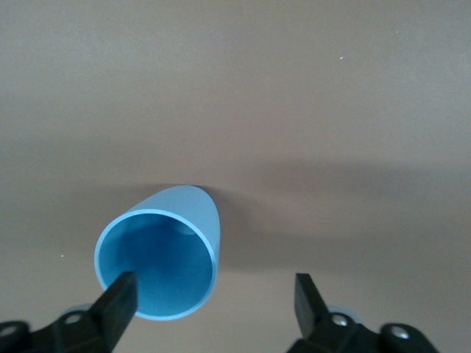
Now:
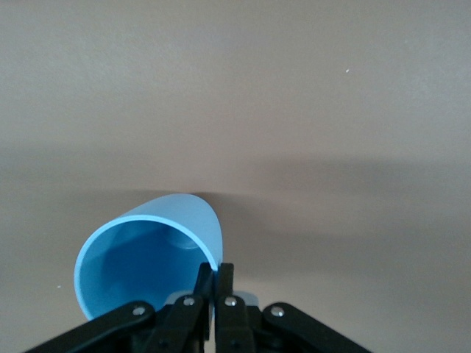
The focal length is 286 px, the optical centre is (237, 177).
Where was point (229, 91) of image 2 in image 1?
[229, 83]
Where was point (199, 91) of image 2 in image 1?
[201, 83]
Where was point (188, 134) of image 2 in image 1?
[191, 124]
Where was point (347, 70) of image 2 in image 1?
[341, 58]
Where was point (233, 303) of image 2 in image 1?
on the gripper
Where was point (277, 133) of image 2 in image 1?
[276, 122]
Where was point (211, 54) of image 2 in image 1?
[212, 47]
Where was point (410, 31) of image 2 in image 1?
[399, 23]
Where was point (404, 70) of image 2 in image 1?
[395, 60]
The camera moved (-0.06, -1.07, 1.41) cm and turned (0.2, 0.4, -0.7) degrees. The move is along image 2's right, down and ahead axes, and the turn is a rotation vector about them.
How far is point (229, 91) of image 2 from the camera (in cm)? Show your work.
Same point in image 1: (229, 83)
Lens distortion: small
With the camera's turn undone = (229, 83) rotated by (-0.2, -0.4, 0.7) degrees = (228, 84)
Shift in y = 84 - 91 = -7 px, too small to triangulate
Depth by eye ≈ 23.4 cm
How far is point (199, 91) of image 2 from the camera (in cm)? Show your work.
Same point in image 1: (201, 83)
Lens distortion: small
With the camera's turn undone = (201, 83) rotated by (-0.2, -0.4, 0.7) degrees = (200, 84)
Shift in y = 84 - 91 = -7 px, too small to triangulate
Depth by eye ≈ 23.5 cm
